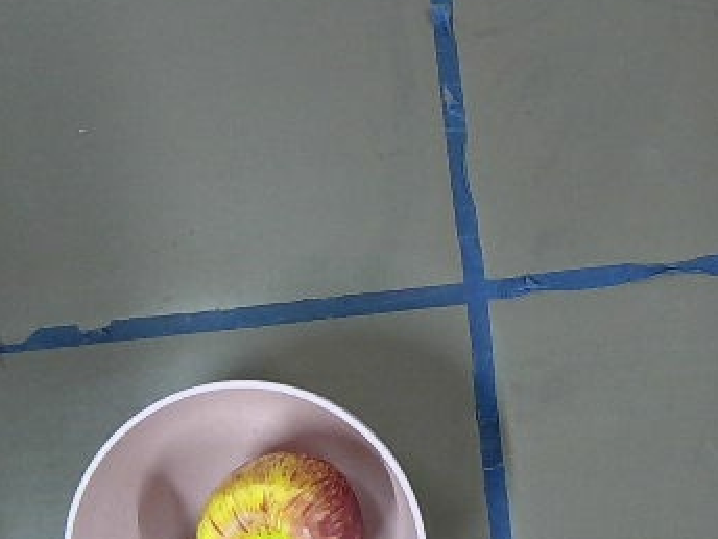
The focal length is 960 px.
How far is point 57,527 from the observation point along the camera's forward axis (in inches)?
19.16

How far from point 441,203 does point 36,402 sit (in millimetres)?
216

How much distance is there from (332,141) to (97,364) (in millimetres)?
156

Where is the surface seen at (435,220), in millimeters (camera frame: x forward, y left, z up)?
(452, -36, 23)

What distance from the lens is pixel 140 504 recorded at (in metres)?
0.454

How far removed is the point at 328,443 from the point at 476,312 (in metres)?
0.092

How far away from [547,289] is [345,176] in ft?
0.357

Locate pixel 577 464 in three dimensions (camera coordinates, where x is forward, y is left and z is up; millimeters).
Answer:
(449, -103, -93)

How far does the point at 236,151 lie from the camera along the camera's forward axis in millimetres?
464

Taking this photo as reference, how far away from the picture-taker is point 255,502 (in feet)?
1.333

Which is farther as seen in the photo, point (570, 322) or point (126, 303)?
point (126, 303)

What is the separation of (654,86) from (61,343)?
1.003 ft

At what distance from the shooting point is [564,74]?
440 millimetres

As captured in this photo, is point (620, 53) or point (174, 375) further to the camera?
point (174, 375)

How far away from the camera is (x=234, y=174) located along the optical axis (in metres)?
0.464

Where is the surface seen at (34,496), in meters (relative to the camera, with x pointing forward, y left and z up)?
(0.487, 0.155, -0.109)

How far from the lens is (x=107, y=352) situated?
1.570 feet

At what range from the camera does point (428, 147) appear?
451mm

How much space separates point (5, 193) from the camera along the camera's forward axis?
0.481m

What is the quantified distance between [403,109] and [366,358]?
11.9 cm

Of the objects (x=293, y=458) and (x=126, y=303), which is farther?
(x=126, y=303)
